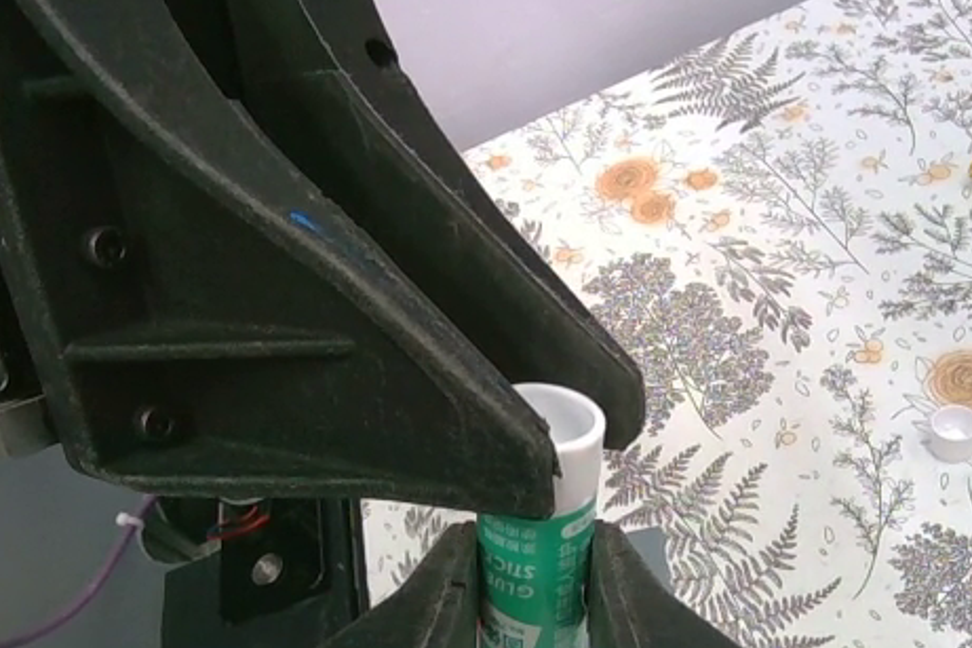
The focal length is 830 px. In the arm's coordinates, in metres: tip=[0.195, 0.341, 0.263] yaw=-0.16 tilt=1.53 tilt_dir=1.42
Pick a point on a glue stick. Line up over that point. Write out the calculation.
Glue stick: at (536, 562)
Spot straight below the gripper: (537, 542)
Error right in the image ≈ 0.005 m
Error up in the image ≈ -0.012 m
Image right, in the arm's axes = (cos(yaw), sin(yaw)) = (cos(-0.16), sin(-0.16)) = (0.987, -0.159)
Image up, in the arm's axes = (-sin(yaw), cos(yaw)) = (0.159, 0.987)
Move = error right * image right + error up * image up = 0.005 * (0.987, -0.159) + (-0.012) * (0.159, 0.987) = (0.003, -0.013) m
New position = tip + move = (0.195, 0.341) + (0.003, -0.013) = (0.198, 0.328) m
Distance to move = sqrt(0.003^2 + (-0.013)^2) = 0.013 m
Lined up already (within 0.02 m)? 0.013 < 0.02, so yes
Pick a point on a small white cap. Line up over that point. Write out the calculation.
Small white cap: at (954, 427)
Spot straight below the gripper: (537, 542)
Error right in the image ≈ 0.129 m
Error up in the image ≈ 0.167 m
Image right, in the arm's axes = (cos(yaw), sin(yaw)) = (cos(-0.16), sin(-0.16)) = (0.987, -0.159)
Image up, in the arm's axes = (-sin(yaw), cos(yaw)) = (0.159, 0.987)
Move = error right * image right + error up * image up = 0.129 * (0.987, -0.159) + 0.167 * (0.159, 0.987) = (0.154, 0.144) m
New position = tip + move = (0.195, 0.341) + (0.154, 0.144) = (0.349, 0.485) m
Distance to move = sqrt(0.154^2 + 0.144^2) = 0.211 m
Lined up already (within 0.02 m)? 0.211 >= 0.02, so no
